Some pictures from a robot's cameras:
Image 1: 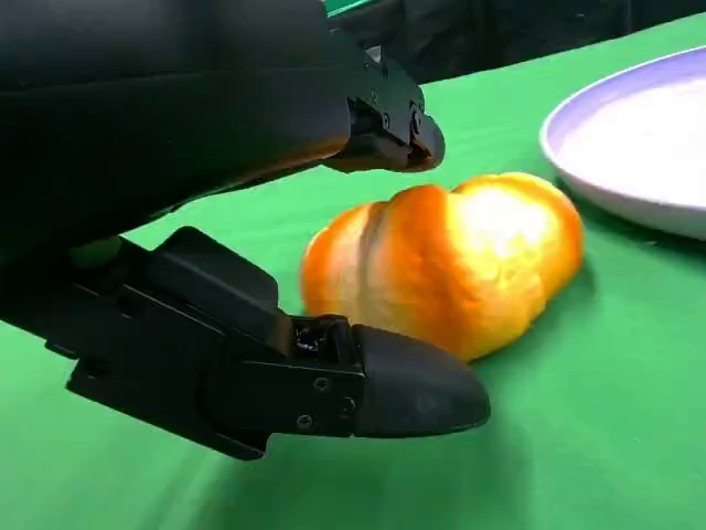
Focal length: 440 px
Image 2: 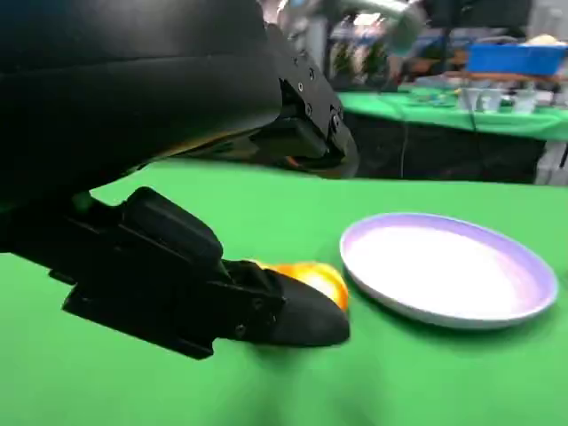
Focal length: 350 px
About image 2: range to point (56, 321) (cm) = 27
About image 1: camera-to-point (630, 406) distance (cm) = 11
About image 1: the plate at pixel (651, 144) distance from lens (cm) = 22
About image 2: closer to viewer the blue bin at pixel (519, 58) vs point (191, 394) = point (191, 394)
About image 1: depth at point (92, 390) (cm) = 8
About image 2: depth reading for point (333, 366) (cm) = 25
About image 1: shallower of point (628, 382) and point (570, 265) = point (628, 382)
